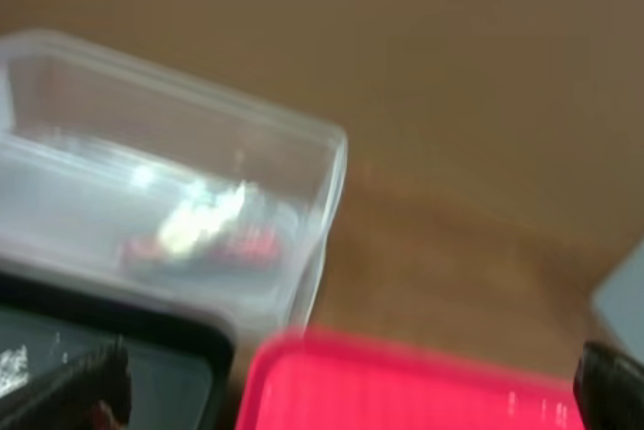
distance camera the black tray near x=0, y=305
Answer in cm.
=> Roughly 30.3 centimeters
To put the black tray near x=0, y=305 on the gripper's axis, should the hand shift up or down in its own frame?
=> Down
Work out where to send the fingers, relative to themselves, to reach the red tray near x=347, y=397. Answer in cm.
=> 0.6 centimeters left / 20.3 centimeters down / 16.8 centimeters forward
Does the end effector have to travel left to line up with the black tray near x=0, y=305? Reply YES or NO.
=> YES
